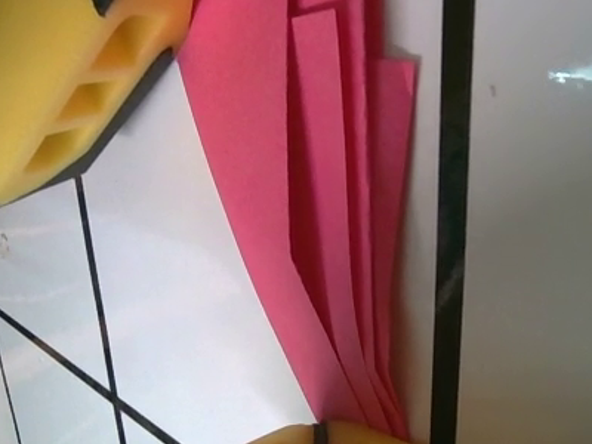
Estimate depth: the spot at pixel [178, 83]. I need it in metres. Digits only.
0.10
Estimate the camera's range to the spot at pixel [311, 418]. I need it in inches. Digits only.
4
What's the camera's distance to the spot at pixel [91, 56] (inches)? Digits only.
3
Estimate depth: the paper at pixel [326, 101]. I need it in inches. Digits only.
3
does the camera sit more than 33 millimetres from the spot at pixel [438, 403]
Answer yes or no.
yes
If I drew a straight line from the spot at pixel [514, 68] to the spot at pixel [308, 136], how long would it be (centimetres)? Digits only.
3
